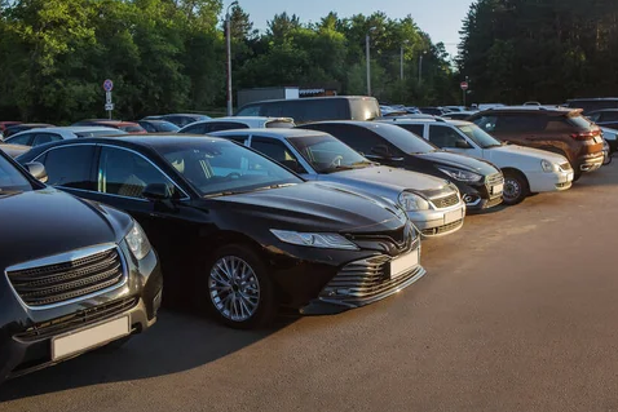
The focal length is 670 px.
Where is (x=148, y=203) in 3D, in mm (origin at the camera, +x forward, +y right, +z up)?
(5905, -1415, 23)

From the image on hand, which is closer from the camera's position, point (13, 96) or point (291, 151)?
point (291, 151)

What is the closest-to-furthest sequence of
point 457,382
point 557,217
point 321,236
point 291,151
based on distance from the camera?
point 457,382 → point 321,236 → point 291,151 → point 557,217

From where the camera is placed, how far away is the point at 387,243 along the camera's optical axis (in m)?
5.43

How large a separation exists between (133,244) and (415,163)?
6.58 metres

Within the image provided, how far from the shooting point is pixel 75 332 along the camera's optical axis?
12.4ft

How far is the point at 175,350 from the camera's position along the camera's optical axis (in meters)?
4.94

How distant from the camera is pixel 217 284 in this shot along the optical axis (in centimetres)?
547

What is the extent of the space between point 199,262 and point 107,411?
178 centimetres

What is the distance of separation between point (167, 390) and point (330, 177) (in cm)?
436

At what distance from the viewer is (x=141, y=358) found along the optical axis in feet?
15.7

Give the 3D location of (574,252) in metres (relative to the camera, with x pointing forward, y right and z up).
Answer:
(8.20, 3.28, -0.57)

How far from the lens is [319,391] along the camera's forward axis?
4.21 m

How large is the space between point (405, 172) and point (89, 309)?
587 cm

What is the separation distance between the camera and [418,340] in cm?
510

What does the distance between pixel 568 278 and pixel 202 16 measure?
63.1 meters

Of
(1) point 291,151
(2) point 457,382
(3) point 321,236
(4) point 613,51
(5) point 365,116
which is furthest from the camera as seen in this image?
(4) point 613,51

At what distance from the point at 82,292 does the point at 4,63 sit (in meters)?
44.4

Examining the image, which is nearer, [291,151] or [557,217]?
[291,151]

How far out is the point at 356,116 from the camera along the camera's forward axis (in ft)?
53.8

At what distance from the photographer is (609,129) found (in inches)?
854

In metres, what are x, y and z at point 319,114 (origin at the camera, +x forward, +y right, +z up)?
(16.49, 0.27, 2.26)

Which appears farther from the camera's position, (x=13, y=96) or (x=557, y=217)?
(x=13, y=96)
